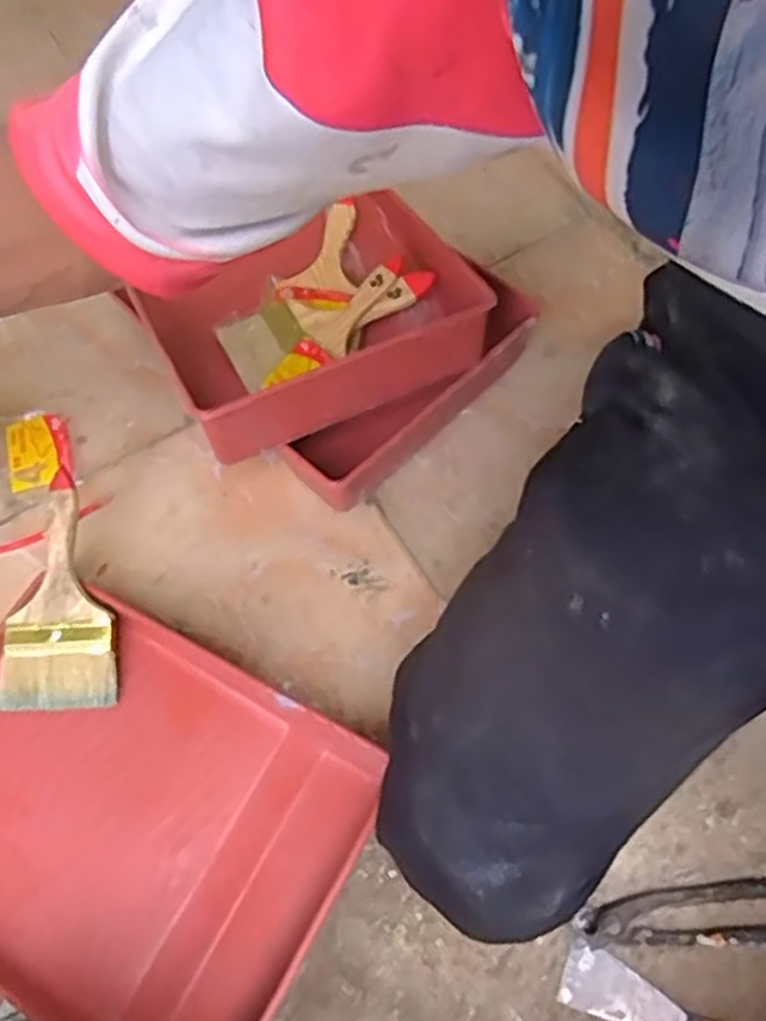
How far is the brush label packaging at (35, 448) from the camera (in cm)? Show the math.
Edge pixels: (38, 412), (38, 489)
Actual span across the view ≈ 7.8 cm
Span in pixels = 489 − 412 = 77 px
Focal length ≈ 810 px
Distance = focal length × actual span ÷ span in pixels = 810 × 7.8 ÷ 77 = 82.1 cm
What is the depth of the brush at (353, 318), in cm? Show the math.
Edge pixels: (264, 388), (432, 273)
Actual span across the view ≈ 18.6 cm
Span in pixels = √((432 − 264)² + (388 − 273)²) = 204 px
Distance = focal length × actual span ÷ span in pixels = 810 × 18.6 ÷ 204 = 73.9 cm
